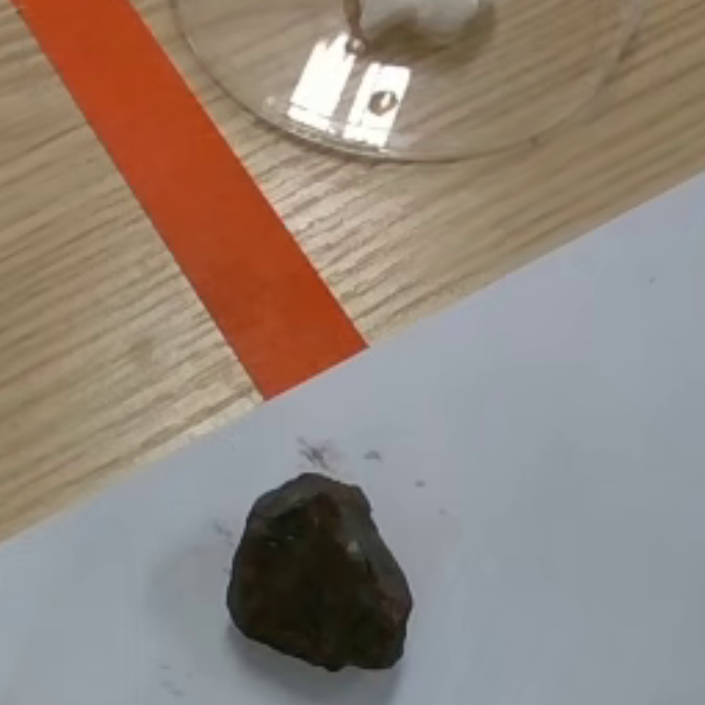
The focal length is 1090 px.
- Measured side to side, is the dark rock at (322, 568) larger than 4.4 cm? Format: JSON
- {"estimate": false}
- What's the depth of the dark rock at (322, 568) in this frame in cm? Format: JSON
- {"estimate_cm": 14.8}
